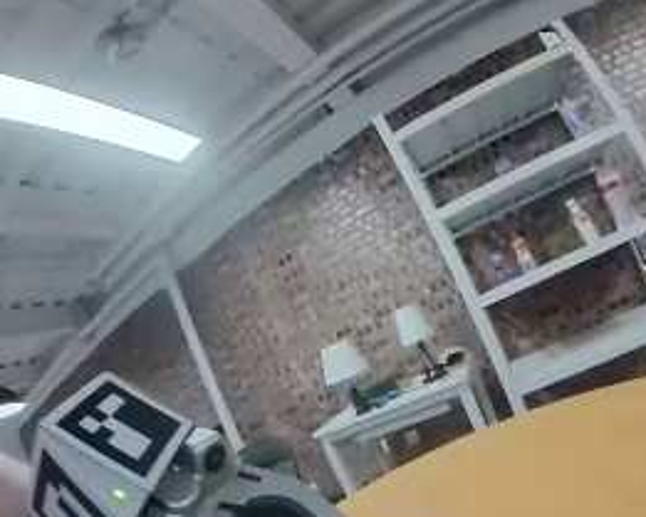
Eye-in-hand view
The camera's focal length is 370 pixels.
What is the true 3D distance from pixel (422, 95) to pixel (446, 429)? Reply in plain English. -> About 209 centimetres.
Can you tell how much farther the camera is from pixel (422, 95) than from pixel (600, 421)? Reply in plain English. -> Pixel (422, 95) is farther by 181 centimetres.
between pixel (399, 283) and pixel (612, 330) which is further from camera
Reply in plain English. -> Pixel (399, 283) is the more distant one.
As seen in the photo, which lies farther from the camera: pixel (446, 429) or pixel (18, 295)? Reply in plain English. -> Pixel (18, 295) is further away.
